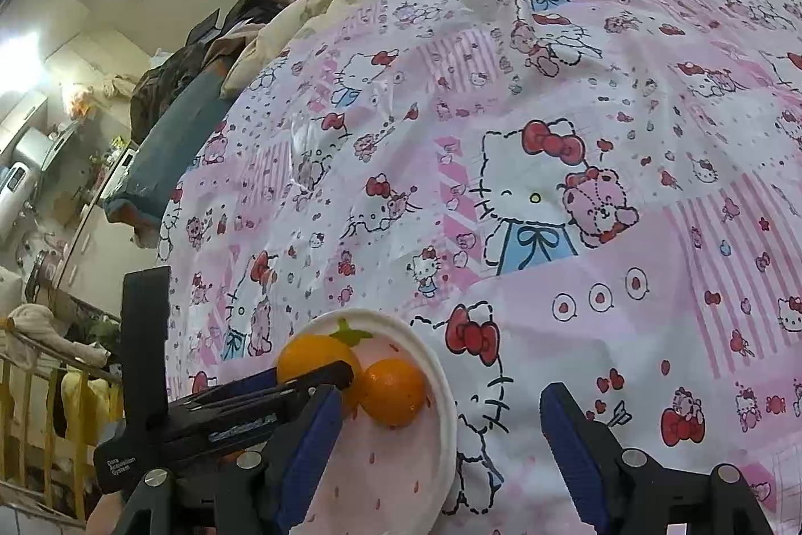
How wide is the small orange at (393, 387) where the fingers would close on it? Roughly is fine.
It's about 4 cm across.
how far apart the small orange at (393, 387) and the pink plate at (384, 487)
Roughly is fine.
About 8 cm apart.
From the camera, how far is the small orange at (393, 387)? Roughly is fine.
Roughly 21 cm from the viewpoint.
